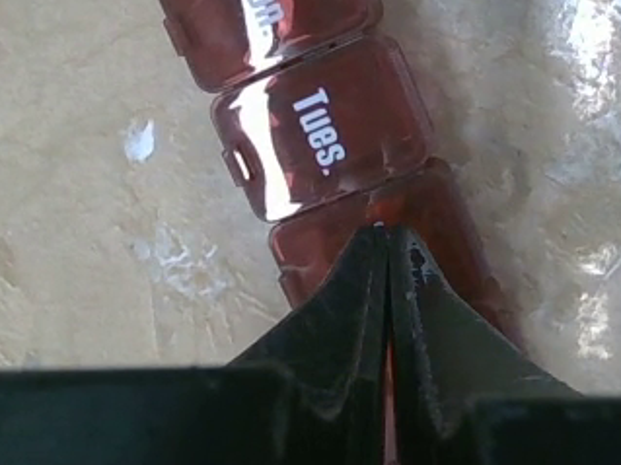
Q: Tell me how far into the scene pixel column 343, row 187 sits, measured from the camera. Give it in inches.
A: Maybe 5.9 in.
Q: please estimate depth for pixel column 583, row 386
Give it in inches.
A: I'd estimate 6.9 in.
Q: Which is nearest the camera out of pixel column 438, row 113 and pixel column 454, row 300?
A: Pixel column 454, row 300 is closer to the camera.
